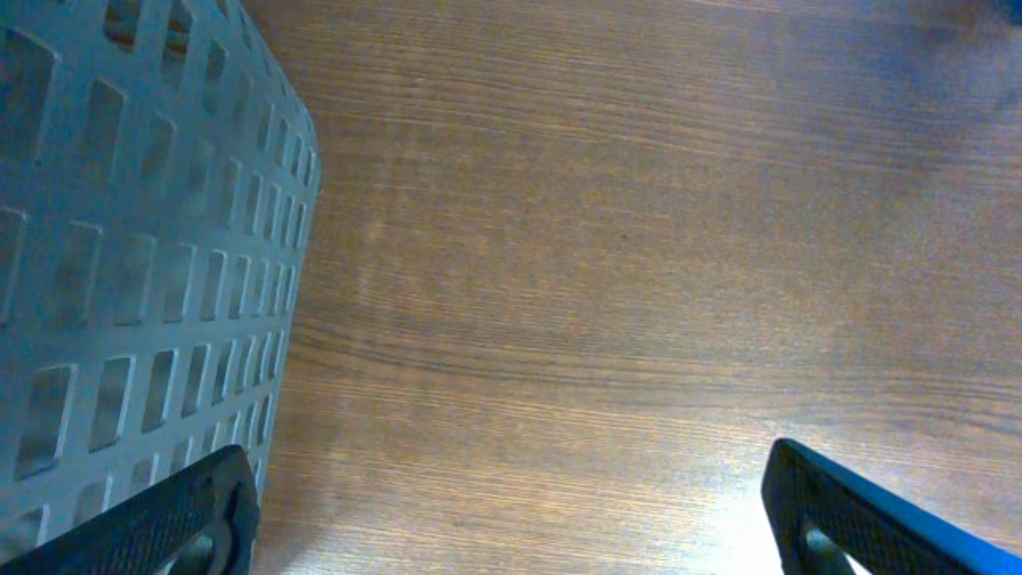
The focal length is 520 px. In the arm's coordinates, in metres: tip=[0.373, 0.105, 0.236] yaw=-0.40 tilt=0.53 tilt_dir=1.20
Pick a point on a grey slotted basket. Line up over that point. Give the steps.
Grey slotted basket: at (162, 166)
Spot straight below the gripper: (516, 368)
Gap right in the picture ≈ -0.124 m
Gap up in the picture ≈ 0.080 m
Picture right, in the arm's axes = (cos(yaw), sin(yaw)) = (cos(-0.40), sin(-0.40)) = (0.921, -0.389)
Picture up, in the arm's axes = (-sin(yaw), cos(yaw)) = (0.389, 0.921)
Move = gap right × picture right + gap up × picture up = -0.124 × (0.921, -0.389) + 0.080 × (0.389, 0.921) = (-0.083, 0.122) m
New position = tip + move = (0.373, 0.105) + (-0.083, 0.122) = (0.290, 0.227) m
Distance to move = √((-0.083)² + 0.122²) = 0.148 m
Lined up before moving (within 0.02 m)? 0.148 ≥ 0.02, so no
